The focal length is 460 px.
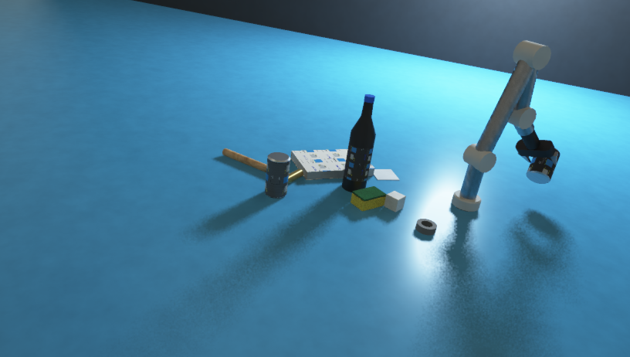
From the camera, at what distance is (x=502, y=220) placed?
4.525ft

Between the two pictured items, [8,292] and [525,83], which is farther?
[525,83]

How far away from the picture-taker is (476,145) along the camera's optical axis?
135.3 centimetres

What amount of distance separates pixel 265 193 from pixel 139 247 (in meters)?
0.405

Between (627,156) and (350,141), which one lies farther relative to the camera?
(627,156)

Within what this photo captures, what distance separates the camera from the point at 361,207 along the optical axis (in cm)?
132.1

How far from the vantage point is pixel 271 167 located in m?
1.288

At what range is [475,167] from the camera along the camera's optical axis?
1.351m

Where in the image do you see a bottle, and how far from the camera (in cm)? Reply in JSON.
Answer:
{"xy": [360, 149], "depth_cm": 135.9}

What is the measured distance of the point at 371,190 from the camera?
4.475ft

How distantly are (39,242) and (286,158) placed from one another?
0.635 m

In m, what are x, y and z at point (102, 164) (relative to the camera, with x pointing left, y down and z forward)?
(0.647, -0.041, 1.386)

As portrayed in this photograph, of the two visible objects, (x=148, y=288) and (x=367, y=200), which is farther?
(x=367, y=200)

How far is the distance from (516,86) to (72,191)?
124.6cm

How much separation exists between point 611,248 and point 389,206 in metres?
0.642

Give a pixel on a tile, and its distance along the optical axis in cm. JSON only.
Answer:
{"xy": [385, 175], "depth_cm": 156.7}

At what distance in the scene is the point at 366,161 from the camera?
138.2 centimetres

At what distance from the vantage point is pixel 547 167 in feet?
4.799

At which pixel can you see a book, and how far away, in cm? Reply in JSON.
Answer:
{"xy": [323, 163], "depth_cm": 152.3}

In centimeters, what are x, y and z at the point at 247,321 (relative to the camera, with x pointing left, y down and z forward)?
(13.1, 27.7, 88.2)
